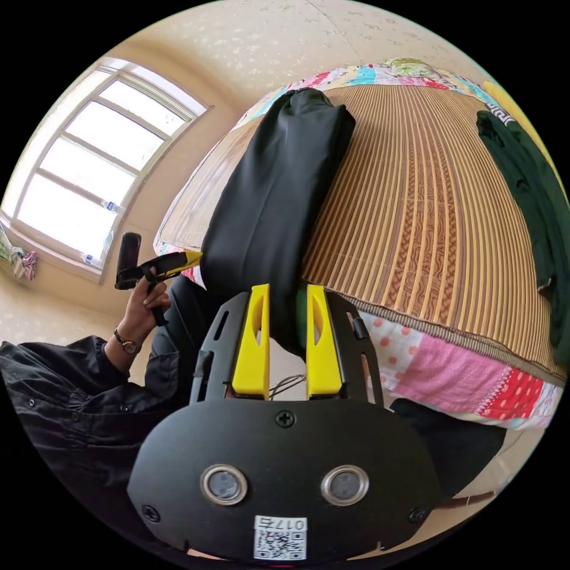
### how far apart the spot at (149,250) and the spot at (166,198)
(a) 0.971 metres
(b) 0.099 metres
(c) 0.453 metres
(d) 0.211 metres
c

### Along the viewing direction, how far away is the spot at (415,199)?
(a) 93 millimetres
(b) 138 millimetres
b

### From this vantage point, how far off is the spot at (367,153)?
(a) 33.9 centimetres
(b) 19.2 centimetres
b

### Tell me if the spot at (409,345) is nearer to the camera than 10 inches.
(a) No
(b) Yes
b

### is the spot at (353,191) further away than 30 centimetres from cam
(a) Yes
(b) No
b

